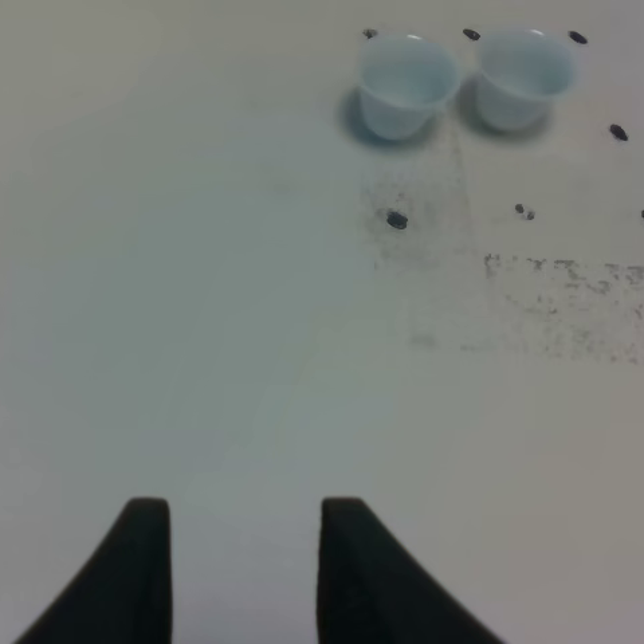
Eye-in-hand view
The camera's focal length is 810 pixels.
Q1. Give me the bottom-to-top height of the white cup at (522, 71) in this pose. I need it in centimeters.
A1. 4.1 centimetres

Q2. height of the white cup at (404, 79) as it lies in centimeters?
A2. 4.5 centimetres

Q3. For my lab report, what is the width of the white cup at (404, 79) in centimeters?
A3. 5.2 centimetres

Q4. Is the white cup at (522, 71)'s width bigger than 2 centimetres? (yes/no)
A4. yes

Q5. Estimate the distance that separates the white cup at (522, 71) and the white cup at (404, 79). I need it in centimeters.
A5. 7.3 centimetres

